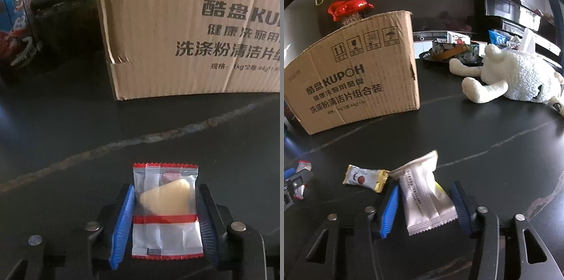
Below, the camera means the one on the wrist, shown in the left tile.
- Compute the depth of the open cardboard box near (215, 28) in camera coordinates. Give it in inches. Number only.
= 5
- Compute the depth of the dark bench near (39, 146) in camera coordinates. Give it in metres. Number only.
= 0.16
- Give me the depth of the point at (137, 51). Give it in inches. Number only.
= 5
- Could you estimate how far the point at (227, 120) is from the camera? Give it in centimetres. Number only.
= 16
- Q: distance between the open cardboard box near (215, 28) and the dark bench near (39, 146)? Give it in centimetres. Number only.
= 17
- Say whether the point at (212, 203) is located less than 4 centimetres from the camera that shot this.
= no
